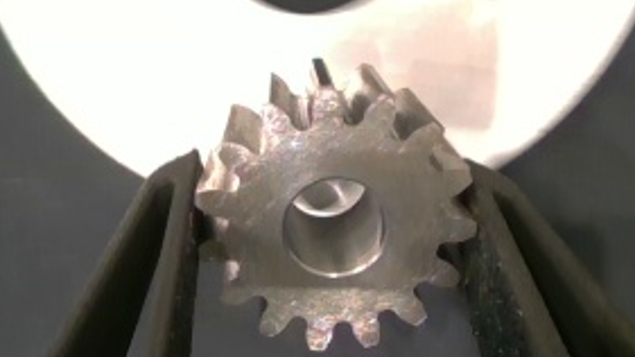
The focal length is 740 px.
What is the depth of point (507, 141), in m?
0.160
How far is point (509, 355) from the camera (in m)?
0.094
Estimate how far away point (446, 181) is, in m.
0.106
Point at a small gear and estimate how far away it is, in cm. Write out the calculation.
Pixel: (360, 229)
Edge pixels: (210, 251), (462, 160)
Size in pixels = sqrt((462 - 210)**2 + (251 - 160)**2) = 268 px
Physical size ~ 4.0 cm
Distance = focal length * physical size / size in pixels = 740 * 4.0 / 268 = 11.0 cm
